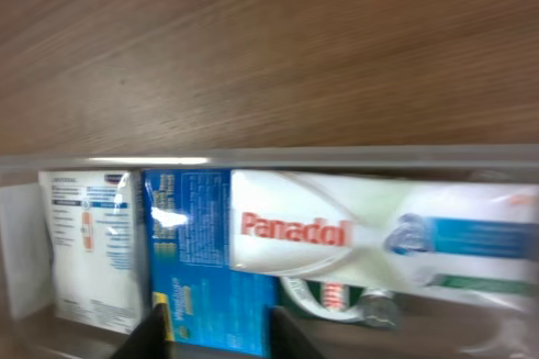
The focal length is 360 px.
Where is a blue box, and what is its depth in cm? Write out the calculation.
Location: (219, 299)
Edge pixels: (204, 169), (219, 348)
Span in pixels = sqrt((219 - 204)^2 + (348 - 169)^2) = 180 px
Real span ≈ 10.8 cm
Depth = focal length * real span / span in pixels = 360 * 10.8 / 180 = 21.6 cm
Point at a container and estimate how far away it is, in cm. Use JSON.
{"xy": [25, 349], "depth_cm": 33.5}
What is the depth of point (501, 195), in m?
0.134
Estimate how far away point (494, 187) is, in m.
0.136
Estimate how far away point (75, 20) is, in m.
0.264
